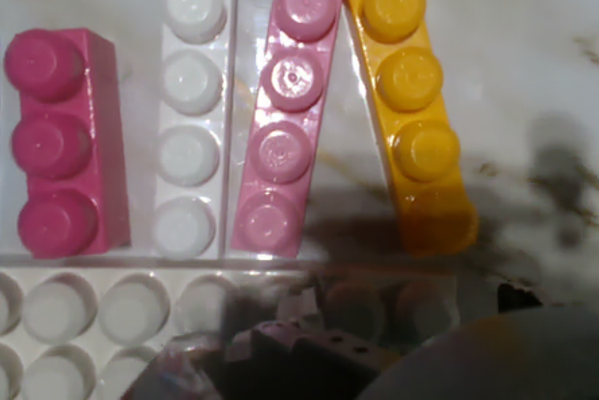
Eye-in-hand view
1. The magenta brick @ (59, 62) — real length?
0.088 m
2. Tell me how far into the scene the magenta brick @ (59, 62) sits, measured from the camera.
0.238 m
